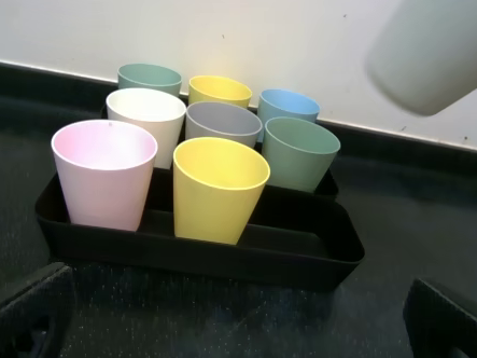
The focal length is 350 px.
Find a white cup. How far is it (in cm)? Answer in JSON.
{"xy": [149, 108], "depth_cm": 36.2}
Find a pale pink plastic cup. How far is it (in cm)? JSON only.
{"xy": [103, 149], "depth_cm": 29.5}
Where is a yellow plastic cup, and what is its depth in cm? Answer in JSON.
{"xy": [221, 168], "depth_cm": 31.0}
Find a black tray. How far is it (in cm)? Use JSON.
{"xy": [311, 233], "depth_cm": 36.0}
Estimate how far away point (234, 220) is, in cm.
27.0
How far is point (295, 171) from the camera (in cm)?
34.1
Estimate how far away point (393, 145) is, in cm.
53.7
